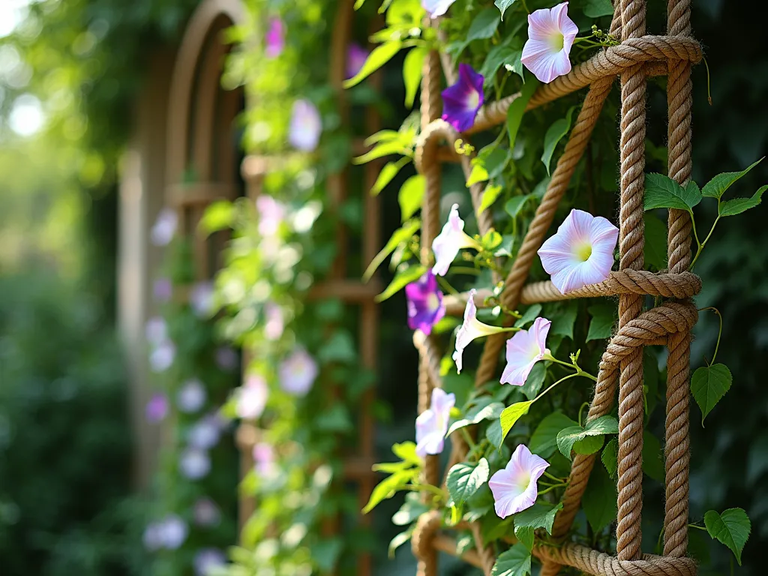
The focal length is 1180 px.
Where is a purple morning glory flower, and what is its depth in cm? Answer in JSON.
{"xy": [463, 98], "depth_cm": 102.6}
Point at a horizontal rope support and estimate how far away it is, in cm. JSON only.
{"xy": [595, 290], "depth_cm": 87.1}
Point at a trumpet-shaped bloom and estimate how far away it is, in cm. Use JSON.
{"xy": [471, 328], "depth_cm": 95.2}
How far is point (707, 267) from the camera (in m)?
1.270
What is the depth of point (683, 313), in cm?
84.8
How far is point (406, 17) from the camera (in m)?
1.124
